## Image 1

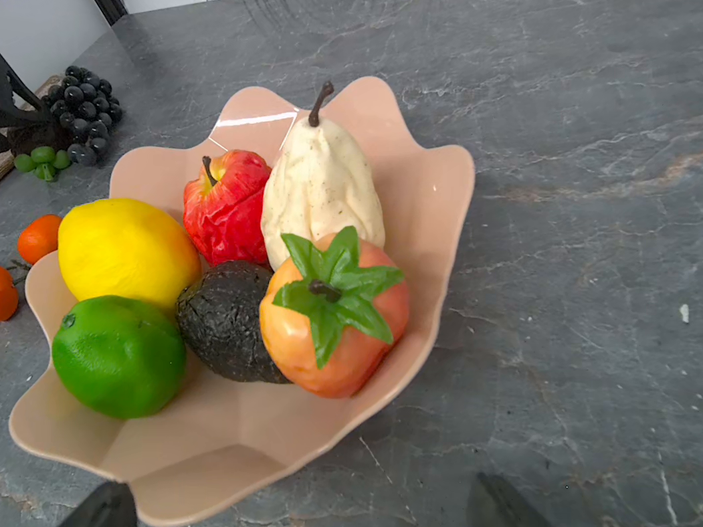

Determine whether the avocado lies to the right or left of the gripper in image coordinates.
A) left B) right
A
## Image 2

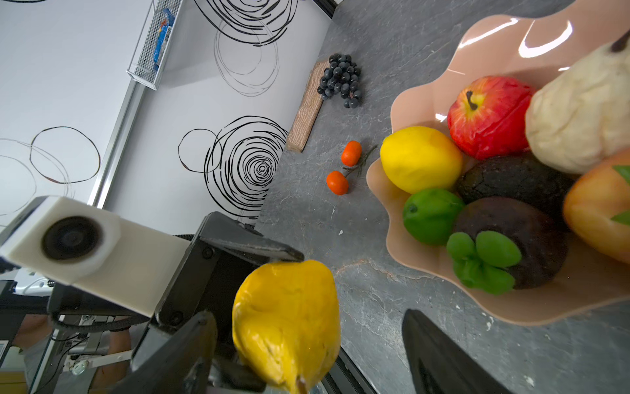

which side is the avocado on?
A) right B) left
A
